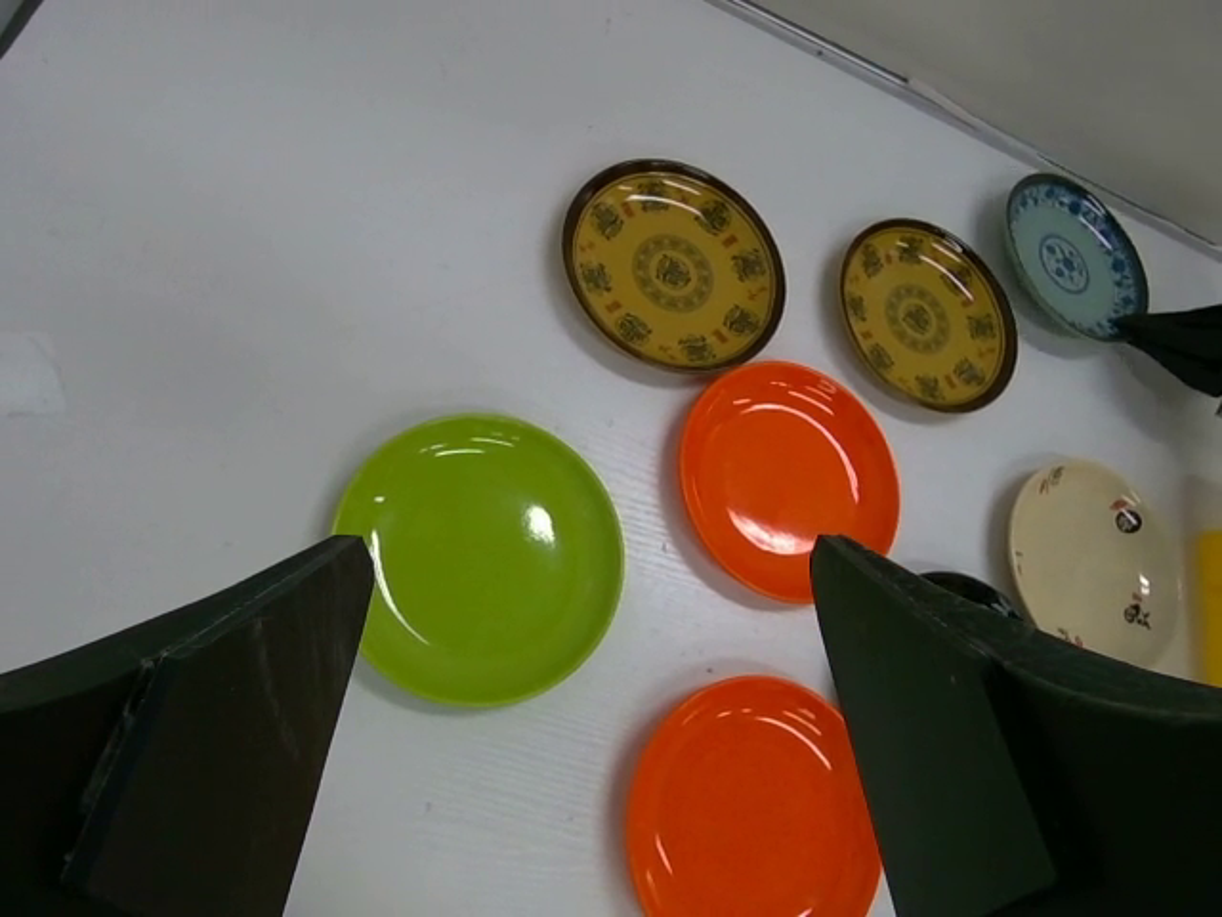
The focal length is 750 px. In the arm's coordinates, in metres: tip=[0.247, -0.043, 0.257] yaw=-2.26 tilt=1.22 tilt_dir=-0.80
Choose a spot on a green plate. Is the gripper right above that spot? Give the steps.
Green plate: at (485, 520)
Where the gripper would land: (460, 647)
Offset right in the image ≈ 0.011 m
Offset up in the image ≈ 0.066 m
Image right, in the arm's axes = (cos(yaw), sin(yaw)) = (cos(-2.26), sin(-2.26)) = (-0.636, -0.772)
Image up, in the arm's axes = (-sin(yaw), cos(yaw)) = (0.772, -0.636)
Move = offset right × image right + offset up × image up = 0.011 × (-0.636, -0.772) + 0.066 × (0.772, -0.636) = (0.044, -0.050) m
New position = tip + move = (0.247, -0.043) + (0.044, -0.050) = (0.291, -0.093) m
Length of the move = √(0.044² + (-0.050)²) = 0.067 m
Lined up (within 0.02 m)? 0.067 ≥ 0.02, so no
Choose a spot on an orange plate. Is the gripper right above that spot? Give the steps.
Orange plate: at (787, 467)
Where the gripper would land: (460, 647)
Offset right in the image ≈ 0.195 m
Offset up in the image ≈ 0.113 m
Image right, in the arm's axes = (cos(yaw), sin(yaw)) = (cos(-2.26), sin(-2.26)) = (-0.636, -0.772)
Image up, in the arm's axes = (-sin(yaw), cos(yaw)) = (0.772, -0.636)
Move = offset right × image right + offset up × image up = 0.195 × (-0.636, -0.772) + 0.113 × (0.772, -0.636) = (-0.037, -0.222) m
New position = tip + move = (0.247, -0.043) + (-0.037, -0.222) = (0.210, -0.265) m
Length of the move = √((-0.037)² + (-0.222)²) = 0.225 m
Lined up (within 0.02 m)? 0.225 ≥ 0.02, so no
